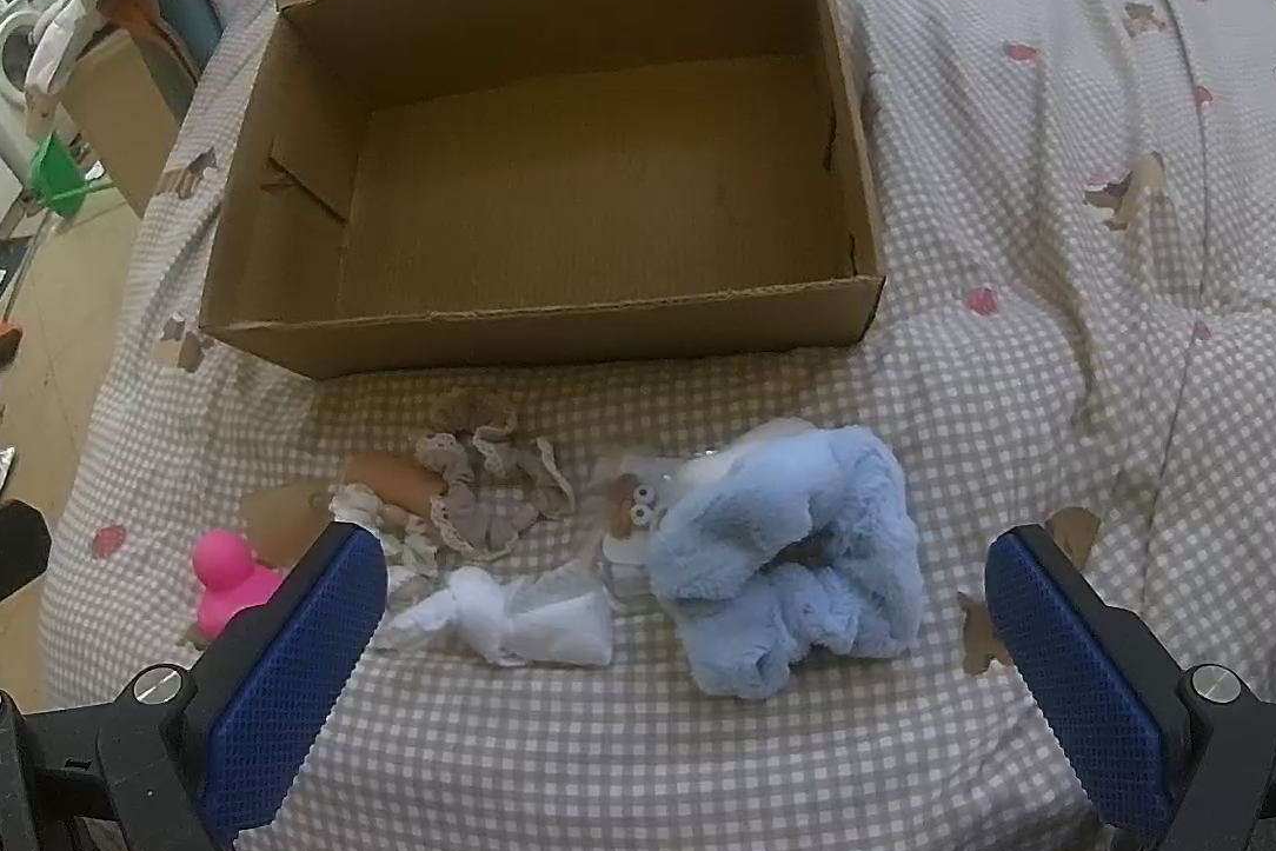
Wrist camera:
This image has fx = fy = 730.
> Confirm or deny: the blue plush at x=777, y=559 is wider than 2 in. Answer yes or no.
Yes.
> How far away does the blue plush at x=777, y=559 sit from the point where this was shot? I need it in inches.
~8.8 in.
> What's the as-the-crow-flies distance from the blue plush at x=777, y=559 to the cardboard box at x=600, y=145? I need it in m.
~0.246 m.
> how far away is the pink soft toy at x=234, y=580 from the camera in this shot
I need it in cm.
~24.7 cm.
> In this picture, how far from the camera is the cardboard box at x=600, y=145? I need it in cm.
~38.1 cm.
